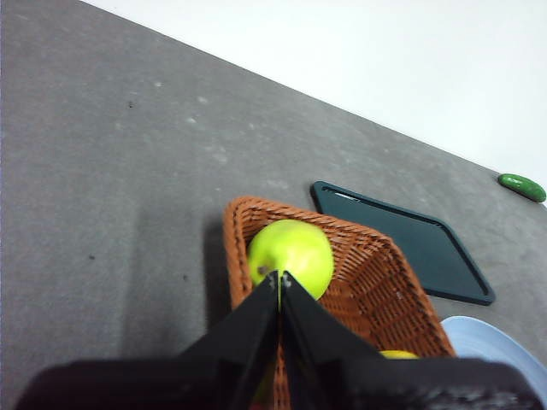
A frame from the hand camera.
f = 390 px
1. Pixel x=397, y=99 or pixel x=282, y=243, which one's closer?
pixel x=282, y=243
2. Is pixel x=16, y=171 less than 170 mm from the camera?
no
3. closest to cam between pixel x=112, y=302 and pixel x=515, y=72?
pixel x=112, y=302
